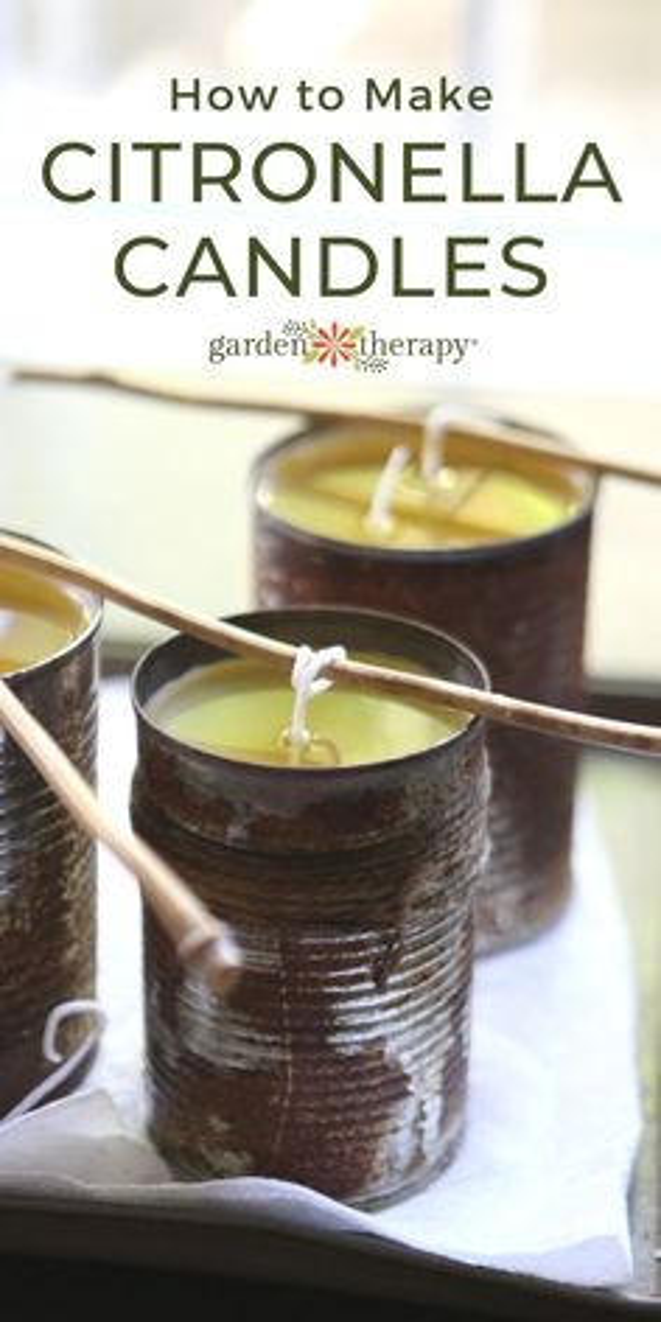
Q1. how long is the yellow wax candle at (415, 502) actually, not in the image
A1. 7.5 centimeters.

Q2. how long is the candle inside can at (267, 712) actually, not in the image
A2. 6.5 centimeters.

Q3. how long is the can rim at (309, 771) actually, not in the image
A3. 7.2 centimeters.

Q4. how long is the tin can candle at (312, 908) actually, not in the image
A4. 11.8 centimeters.

Q5. need width of the tin can candle at (312, 908)
A5. 6.5 centimeters.

